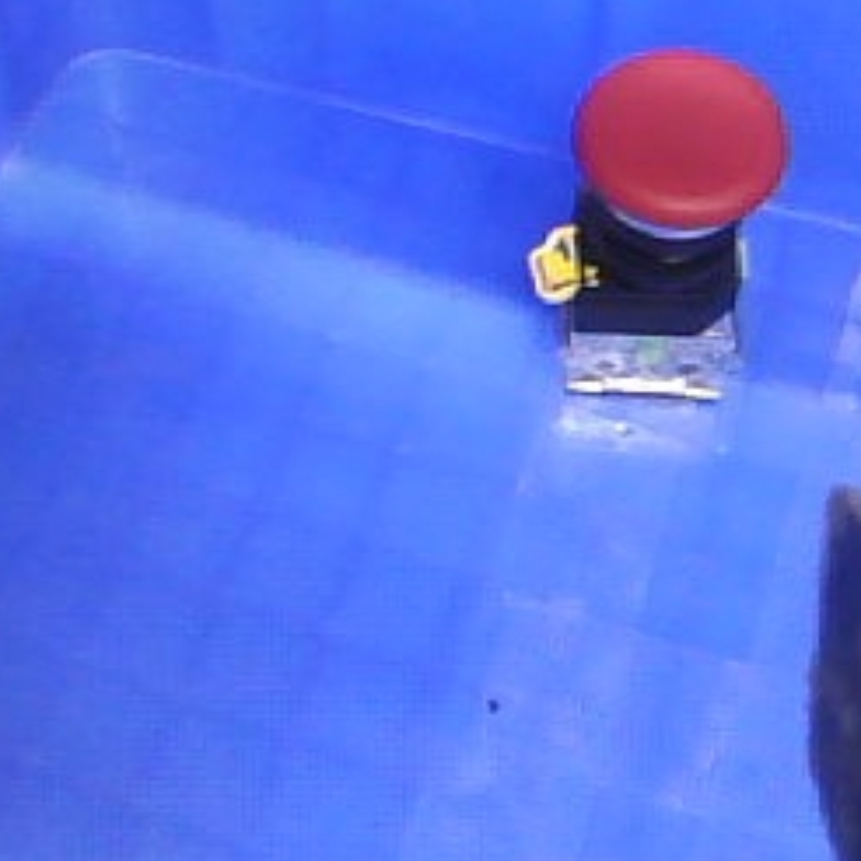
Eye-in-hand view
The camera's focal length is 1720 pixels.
Give your best guess for how wide the dark red domed button is. [mm]
Answer: 37mm.
